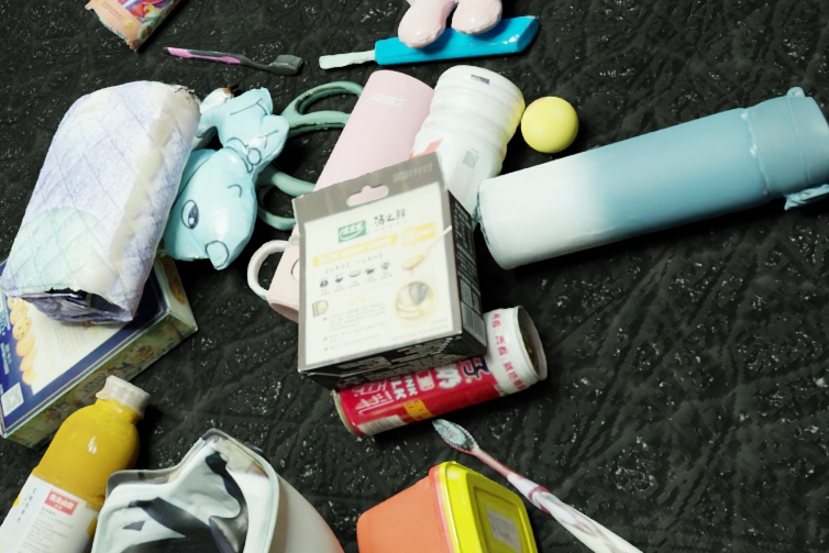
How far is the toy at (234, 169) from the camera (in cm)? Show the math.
Opposite edges: (255, 88), (201, 260)
Physical size across the view ~ 14.9 cm
Apparent size = sqrt((255 - 201)**2 + (260 - 88)**2) = 180 px
Focal length ~ 1010 px
Depth = focal length * physical size / apparent size = 1010 * 14.9 / 180 = 83.6 cm
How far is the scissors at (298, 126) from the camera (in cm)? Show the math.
Opposite edges: (339, 81), (267, 224)
Physical size across the view ~ 13.6 cm
Apparent size = sqrt((339 - 267)**2 + (224 - 81)**2) = 160 px
Depth = focal length * physical size / apparent size = 1010 * 13.6 / 160 = 85.8 cm
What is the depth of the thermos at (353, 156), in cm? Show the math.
Opposite edges: (415, 78), (267, 303)
Physical size across the view ~ 20.5 cm
Apparent size = sqrt((415 - 267)**2 + (303 - 78)**2) = 269 px
Depth = focal length * physical size / apparent size = 1010 * 20.5 / 269 = 77.0 cm
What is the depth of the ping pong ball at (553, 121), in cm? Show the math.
Opposite edges: (520, 125), (579, 125)
Physical size across the view ~ 4.2 cm
Apparent size = 579 - 520 = 59 px
Depth = focal length * physical size / apparent size = 1010 * 4.2 / 59 = 71.9 cm
